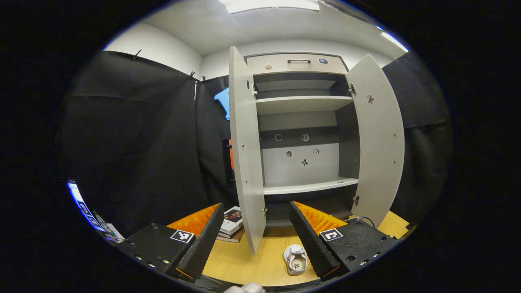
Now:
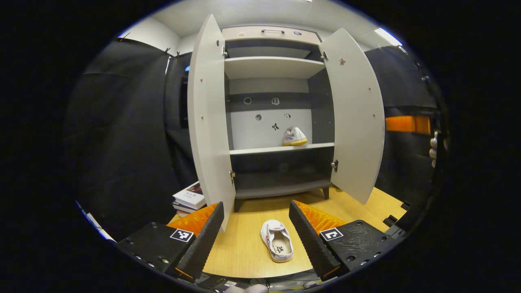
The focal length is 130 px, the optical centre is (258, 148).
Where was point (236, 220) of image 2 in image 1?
[264, 243]
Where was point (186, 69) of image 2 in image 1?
[215, 97]
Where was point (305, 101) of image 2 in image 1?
[333, 136]
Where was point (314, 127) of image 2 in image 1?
[341, 161]
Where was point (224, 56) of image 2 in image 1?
[255, 96]
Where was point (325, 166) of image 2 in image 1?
[348, 200]
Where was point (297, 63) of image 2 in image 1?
[326, 100]
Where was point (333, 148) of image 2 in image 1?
[356, 184]
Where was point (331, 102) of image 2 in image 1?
[357, 140]
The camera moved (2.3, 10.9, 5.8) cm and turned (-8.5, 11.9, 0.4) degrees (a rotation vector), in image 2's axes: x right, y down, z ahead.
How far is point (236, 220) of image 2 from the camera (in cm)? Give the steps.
In image 1: (264, 243)
Lens distortion: too large to triangulate
Depth by eye ≈ 46.2 cm
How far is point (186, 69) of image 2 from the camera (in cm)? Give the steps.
In image 1: (215, 97)
Lens distortion: too large to triangulate
Depth by eye ≈ 74.6 cm
